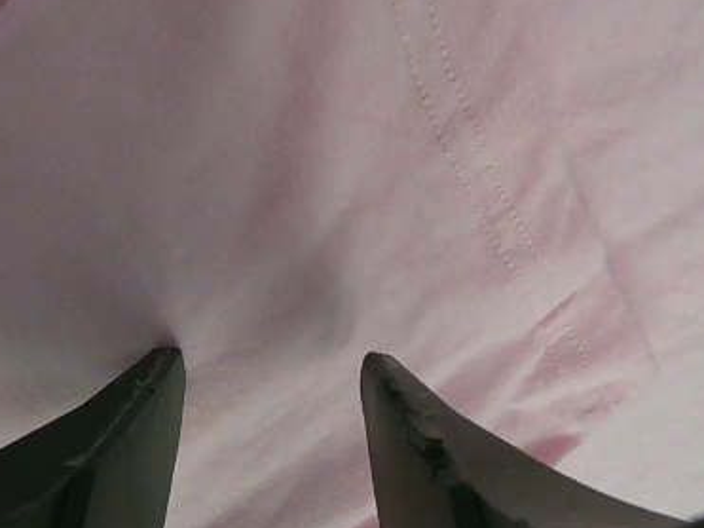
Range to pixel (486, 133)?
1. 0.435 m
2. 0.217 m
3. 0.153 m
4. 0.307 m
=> 3.
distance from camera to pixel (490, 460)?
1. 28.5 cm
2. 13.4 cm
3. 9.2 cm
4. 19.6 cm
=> 3.
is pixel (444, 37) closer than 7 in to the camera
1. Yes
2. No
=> 1.
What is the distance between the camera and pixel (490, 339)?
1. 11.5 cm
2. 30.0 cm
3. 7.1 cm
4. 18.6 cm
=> 4.
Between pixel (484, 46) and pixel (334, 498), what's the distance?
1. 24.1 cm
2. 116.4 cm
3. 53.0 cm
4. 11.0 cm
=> 4.
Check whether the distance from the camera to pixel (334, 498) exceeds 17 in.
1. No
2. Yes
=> 1.
